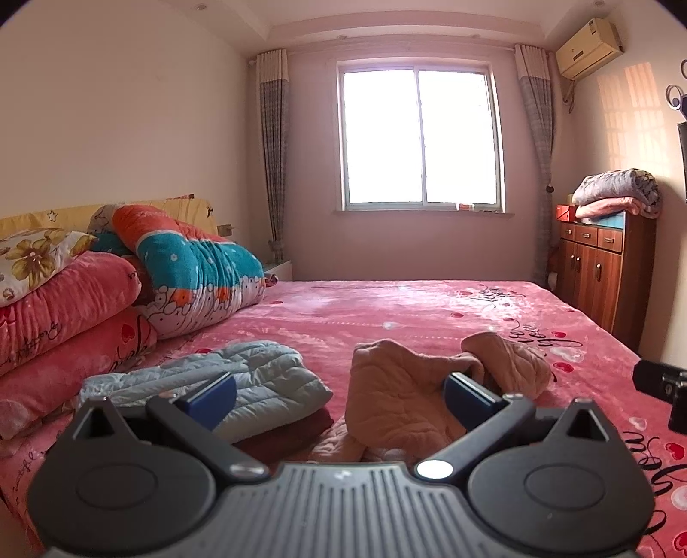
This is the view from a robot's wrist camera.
Question: What's the range from the camera to the bed at (x=430, y=313)?
Answer: 1.07 m from the camera.

Question: What is the distance between the camera and the surface at (x=456, y=86)?
Answer: Close to 2.04 m.

Question: Find the distance between the dark red garment at (x=288, y=434) and the camera.
Answer: I'd estimate 0.47 m.

Question: So which is further, the surface at (x=251, y=329) or the surface at (x=242, y=80)?
Answer: The surface at (x=242, y=80) is more distant.

Question: Checking: how far is the surface at (x=314, y=229) from my camera right now?
Answer: Approximately 2.58 m.

Question: From this vantage point, how far off is the surface at (x=557, y=69)?
Answer: Roughly 1.61 m from the viewpoint.

Question: need distance the bed at (x=430, y=313) to the dark red garment at (x=288, y=434)
Answer: Around 0.73 m.

Question: Report the point-to-point distance between the surface at (x=557, y=69) and the surface at (x=242, y=80).
Answer: That's roughly 2.65 m.

